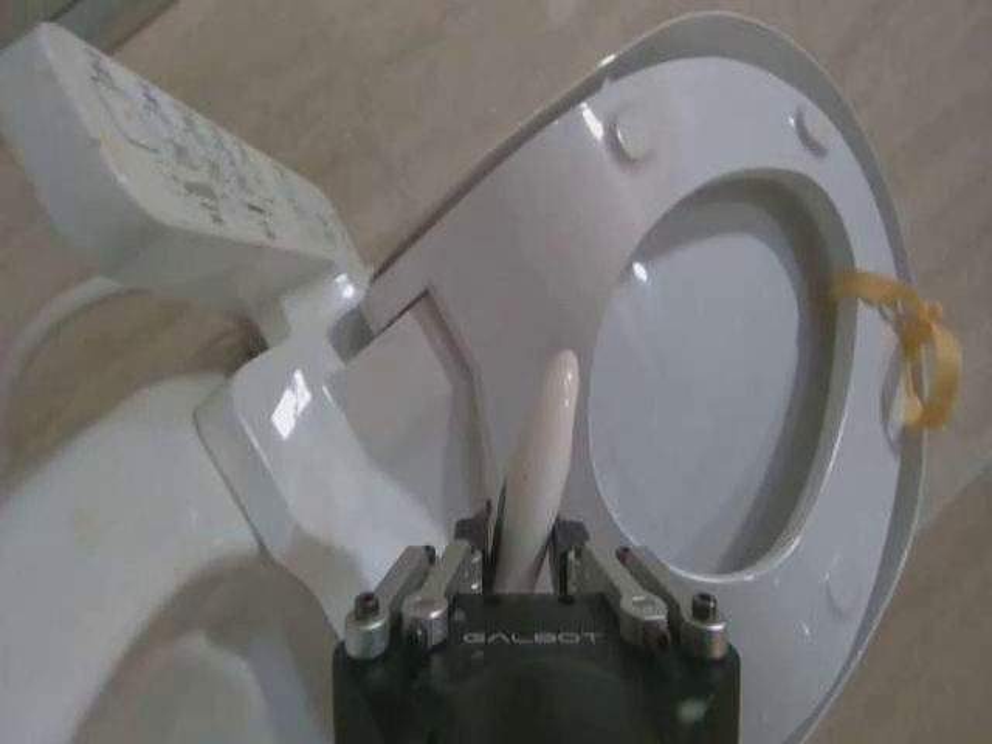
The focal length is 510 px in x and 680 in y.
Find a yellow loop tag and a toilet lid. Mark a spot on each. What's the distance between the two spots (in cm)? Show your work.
Yellow loop tag: pixel (918, 316), depth ≈ 44.3 cm
Toilet lid: pixel (735, 197), depth ≈ 43.4 cm
Gap across the image ≈ 18.5 cm
Depth gap = 44.3 - 43.4 = 0.9 cm
Straight-line distance = sqrt(gap across the image^2 + depth gap^2) = sqrt(18.5^2 + 0.9^2) = 18.5 cm
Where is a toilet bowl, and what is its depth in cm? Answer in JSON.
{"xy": [797, 507], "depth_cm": 39.5}
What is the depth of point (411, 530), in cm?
35.2
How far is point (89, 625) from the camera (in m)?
0.168
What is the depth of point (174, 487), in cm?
23.7
